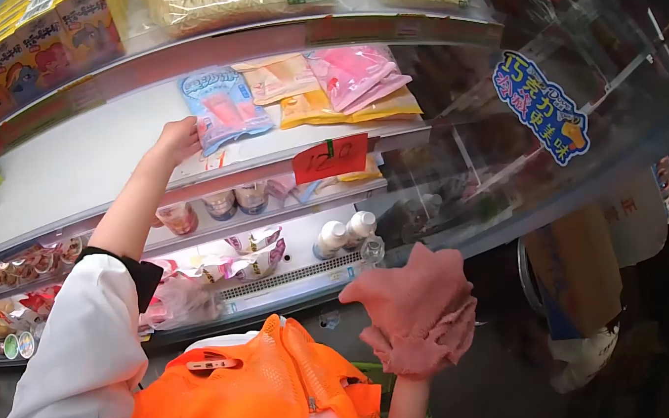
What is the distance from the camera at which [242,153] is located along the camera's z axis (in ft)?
1.714

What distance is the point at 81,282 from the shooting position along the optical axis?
211 millimetres

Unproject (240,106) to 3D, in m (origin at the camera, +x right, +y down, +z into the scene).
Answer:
(-0.172, -0.196, 0.531)

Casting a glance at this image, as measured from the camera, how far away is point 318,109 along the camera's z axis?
0.562 metres

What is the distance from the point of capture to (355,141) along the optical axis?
0.564 meters

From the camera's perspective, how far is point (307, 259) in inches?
41.64

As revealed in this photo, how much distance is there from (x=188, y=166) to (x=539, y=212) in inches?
25.26

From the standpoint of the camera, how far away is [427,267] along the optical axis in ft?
1.155

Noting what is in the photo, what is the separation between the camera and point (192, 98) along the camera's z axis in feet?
1.693

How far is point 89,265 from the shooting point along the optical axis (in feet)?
0.757

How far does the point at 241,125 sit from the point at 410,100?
33.5cm

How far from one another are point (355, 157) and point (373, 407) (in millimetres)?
464

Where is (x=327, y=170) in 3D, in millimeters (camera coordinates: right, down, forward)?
(-13, -75, 592)

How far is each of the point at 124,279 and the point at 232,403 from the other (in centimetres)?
17.8

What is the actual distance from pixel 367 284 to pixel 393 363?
4.21 inches

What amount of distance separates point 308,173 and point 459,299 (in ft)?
1.162

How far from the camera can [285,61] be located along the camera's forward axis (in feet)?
1.847

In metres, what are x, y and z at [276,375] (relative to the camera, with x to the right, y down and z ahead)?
(-0.073, 0.230, 0.368)
